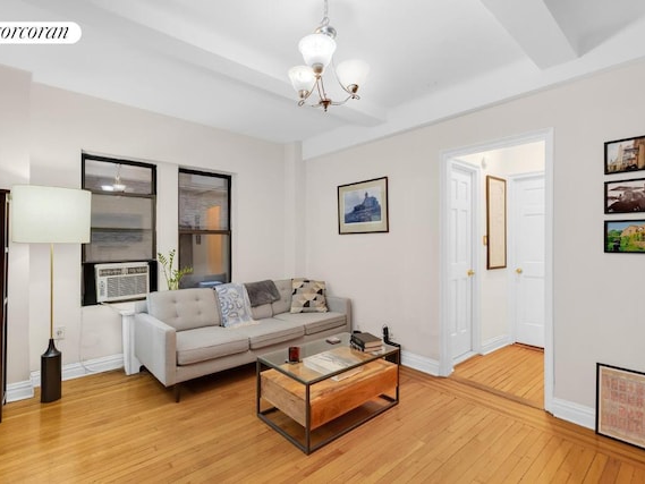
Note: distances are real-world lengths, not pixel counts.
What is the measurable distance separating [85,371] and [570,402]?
4144mm

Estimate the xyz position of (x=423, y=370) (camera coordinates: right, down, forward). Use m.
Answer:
(1.01, 1.29, 3.45)

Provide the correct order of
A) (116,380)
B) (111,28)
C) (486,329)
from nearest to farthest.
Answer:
(111,28)
(116,380)
(486,329)

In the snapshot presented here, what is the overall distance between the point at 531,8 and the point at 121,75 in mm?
2960

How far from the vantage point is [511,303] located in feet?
14.2

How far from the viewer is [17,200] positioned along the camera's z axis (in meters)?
2.51

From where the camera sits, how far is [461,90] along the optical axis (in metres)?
3.03

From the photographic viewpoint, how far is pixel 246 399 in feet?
9.40

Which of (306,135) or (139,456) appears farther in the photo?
(306,135)

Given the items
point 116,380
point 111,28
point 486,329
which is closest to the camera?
point 111,28

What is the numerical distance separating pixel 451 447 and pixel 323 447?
0.83 meters

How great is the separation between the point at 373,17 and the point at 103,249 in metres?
3.21

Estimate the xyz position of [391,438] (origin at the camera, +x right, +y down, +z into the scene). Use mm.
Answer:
(465, 1319, 2313)

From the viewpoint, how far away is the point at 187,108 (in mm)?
3524

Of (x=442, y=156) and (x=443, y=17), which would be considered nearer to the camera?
(x=443, y=17)

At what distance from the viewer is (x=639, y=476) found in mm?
1924

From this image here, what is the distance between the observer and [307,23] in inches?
85.7

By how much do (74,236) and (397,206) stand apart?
116 inches

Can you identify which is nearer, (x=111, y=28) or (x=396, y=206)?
(x=111, y=28)

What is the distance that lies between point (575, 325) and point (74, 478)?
132 inches

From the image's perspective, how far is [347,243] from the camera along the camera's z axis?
4.24 meters

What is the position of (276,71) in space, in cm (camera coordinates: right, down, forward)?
(-36, -132, 266)

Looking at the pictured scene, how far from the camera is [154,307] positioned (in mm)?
3234
